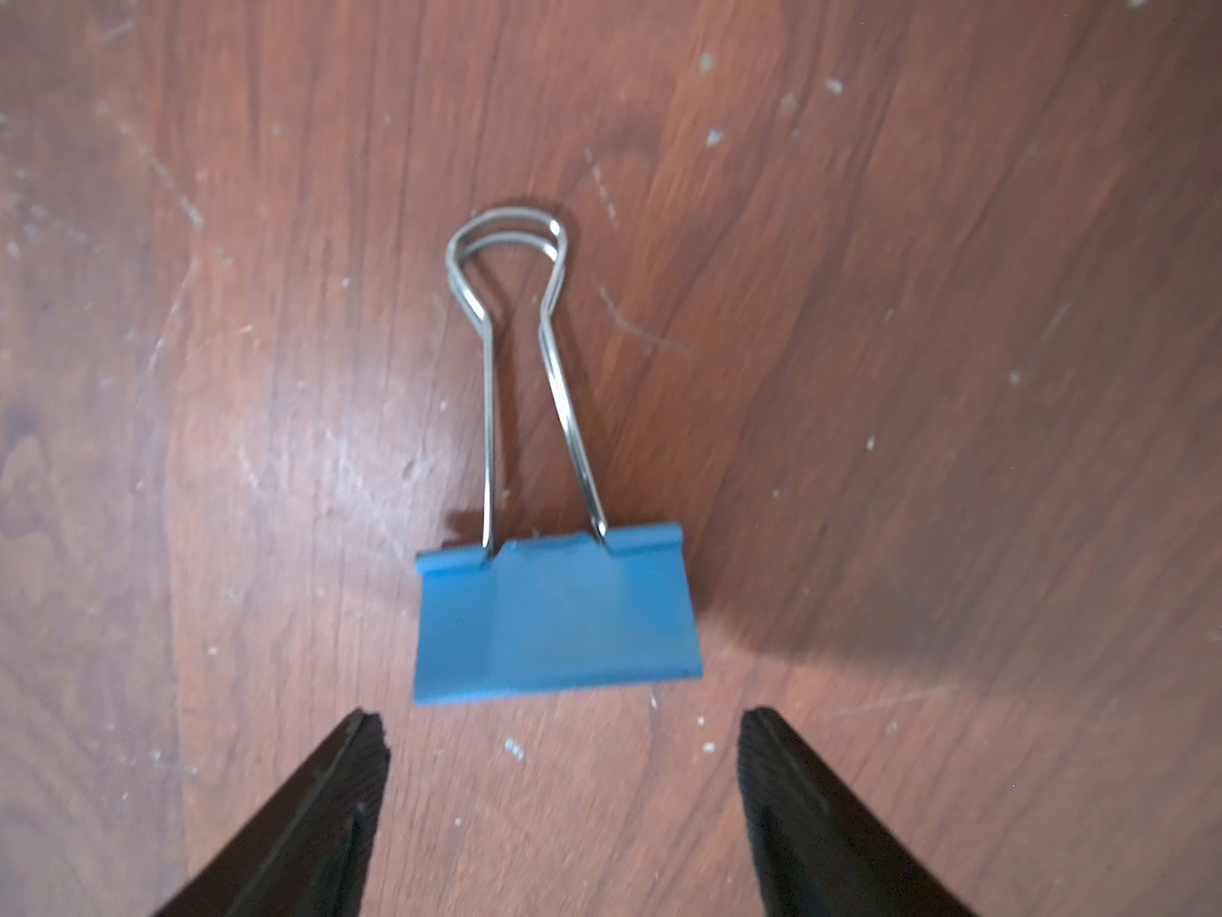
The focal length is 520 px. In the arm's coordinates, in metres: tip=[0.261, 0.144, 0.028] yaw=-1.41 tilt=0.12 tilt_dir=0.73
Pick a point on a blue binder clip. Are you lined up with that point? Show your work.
Blue binder clip: at (565, 613)
Spot straight below the gripper: (575, 659)
Gap right in the image ≈ -0.001 m
Gap up in the image ≈ 0.024 m
Image right, in the arm's axes = (cos(yaw), sin(yaw)) = (cos(-1.41), sin(-1.41)) = (0.160, -0.987)
Image up, in the arm's axes = (-sin(yaw), cos(yaw)) = (0.987, 0.160)
Move = gap right × image right + gap up × image up = -0.001 × (0.160, -0.987) + 0.024 × (0.987, 0.160) = (0.024, 0.005) m
New position = tip + move = (0.261, 0.144) + (0.024, 0.005) = (0.285, 0.149) m
Distance to move = √(0.024² + 0.005²) = 0.025 m
Lined up (within 0.02 m)? 0.025 ≥ 0.02, so no
